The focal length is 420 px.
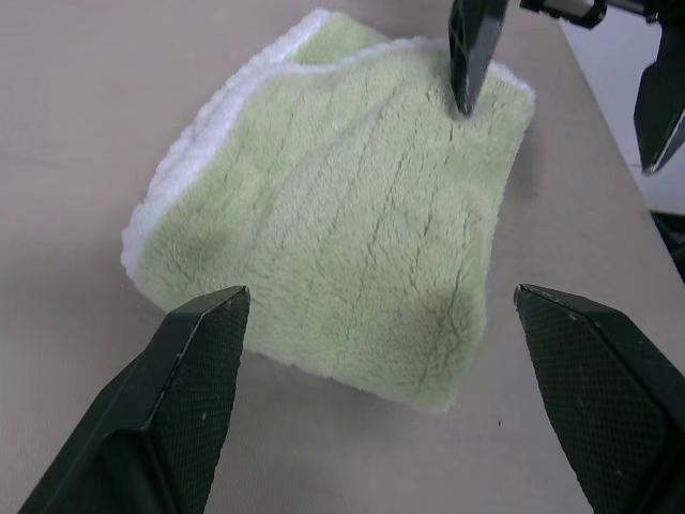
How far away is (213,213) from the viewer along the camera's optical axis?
0.14 meters

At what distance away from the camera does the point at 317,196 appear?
0.455 feet

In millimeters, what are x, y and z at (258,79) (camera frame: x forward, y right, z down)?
(176, -35, -75)

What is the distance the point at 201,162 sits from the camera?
0.489 ft

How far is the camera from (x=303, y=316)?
0.399 ft

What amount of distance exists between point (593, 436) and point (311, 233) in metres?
0.09

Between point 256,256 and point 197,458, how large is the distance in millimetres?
69

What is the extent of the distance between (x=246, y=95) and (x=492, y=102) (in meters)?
0.10

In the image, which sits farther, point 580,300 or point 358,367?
point 358,367

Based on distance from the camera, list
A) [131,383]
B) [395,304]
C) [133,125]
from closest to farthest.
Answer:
[131,383] → [395,304] → [133,125]

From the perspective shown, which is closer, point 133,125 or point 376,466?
point 376,466

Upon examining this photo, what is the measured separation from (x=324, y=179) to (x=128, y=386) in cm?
9.7

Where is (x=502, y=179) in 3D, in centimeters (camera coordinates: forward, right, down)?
(15.5, 5.9, -2.9)

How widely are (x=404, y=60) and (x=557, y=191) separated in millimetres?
105

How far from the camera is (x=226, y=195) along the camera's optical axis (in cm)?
14.4

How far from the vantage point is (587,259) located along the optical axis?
0.20 m

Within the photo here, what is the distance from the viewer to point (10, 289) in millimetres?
145

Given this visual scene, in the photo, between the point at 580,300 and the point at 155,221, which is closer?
the point at 580,300

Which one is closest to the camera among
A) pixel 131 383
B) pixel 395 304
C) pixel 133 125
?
pixel 131 383

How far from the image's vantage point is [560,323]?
0.08 meters

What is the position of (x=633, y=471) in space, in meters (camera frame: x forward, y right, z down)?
(0.062, 0.043, 0.032)

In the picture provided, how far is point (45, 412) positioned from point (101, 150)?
0.11m

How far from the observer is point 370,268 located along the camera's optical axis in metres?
0.12
